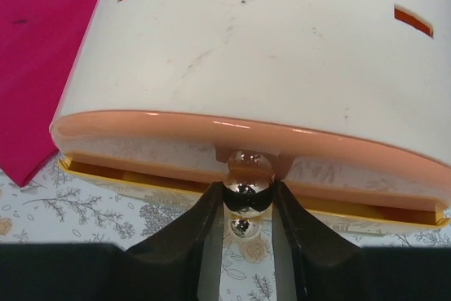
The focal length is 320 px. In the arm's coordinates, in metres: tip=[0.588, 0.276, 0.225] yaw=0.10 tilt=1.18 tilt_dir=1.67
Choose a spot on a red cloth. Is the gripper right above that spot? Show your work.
Red cloth: pixel (42, 2)
Spot straight below the gripper: (249, 189)
Offset right in the image ≈ -0.264 m
Offset up in the image ≈ 0.267 m
Image right, in the arm's axes = (cos(yaw), sin(yaw)) = (cos(0.10), sin(0.10)) = (0.995, 0.100)
Image up, in the arm's axes = (-sin(yaw), cos(yaw)) = (-0.100, 0.995)
Move = offset right × image right + offset up × image up = -0.264 × (0.995, 0.100) + 0.267 × (-0.100, 0.995) = (-0.289, 0.239) m
New position = tip + move = (0.588, 0.276) + (-0.289, 0.239) = (0.299, 0.515) m
Length of the move = √((-0.289)² + 0.239²) = 0.375 m
Lined up (within 0.02 m)? 0.375 ≥ 0.02, so no
